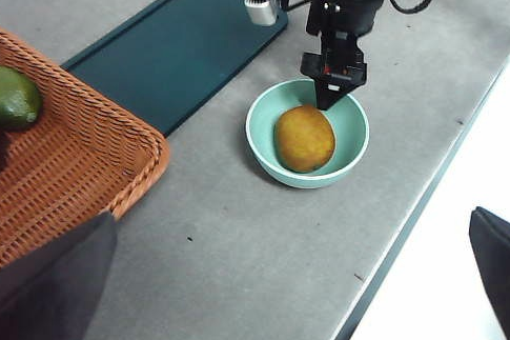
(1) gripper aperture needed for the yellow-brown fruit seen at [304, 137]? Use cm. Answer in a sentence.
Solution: Measured across, the yellow-brown fruit seen at [304, 137] comes to 5.9 centimetres.
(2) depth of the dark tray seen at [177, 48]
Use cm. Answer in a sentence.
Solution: From the viewpoint of this photo, the dark tray seen at [177, 48] is 59.1 centimetres away.
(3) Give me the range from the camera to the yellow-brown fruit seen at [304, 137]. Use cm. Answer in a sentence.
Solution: The estimated depth of the yellow-brown fruit seen at [304, 137] from the camera is 47.0 centimetres.
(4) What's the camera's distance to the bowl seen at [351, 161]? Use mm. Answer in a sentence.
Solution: In camera coordinates, the bowl seen at [351, 161] has a depth of 455 millimetres.
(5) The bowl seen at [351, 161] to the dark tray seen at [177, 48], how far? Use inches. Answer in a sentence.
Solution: The Euclidean distance from the bowl seen at [351, 161] to the dark tray seen at [177, 48] measures 10.7 inches.
